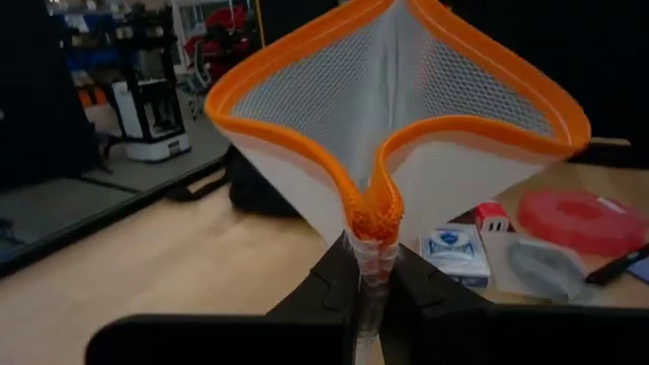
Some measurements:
the spot at [589, 206]/the spot at [216, 304] closer to camera = The spot at [216, 304]
spatial distance the spot at [589, 206] to the spot at [101, 201] = 119.8 inches
the spot at [132, 33] depth from viewpoint = 116.9 inches
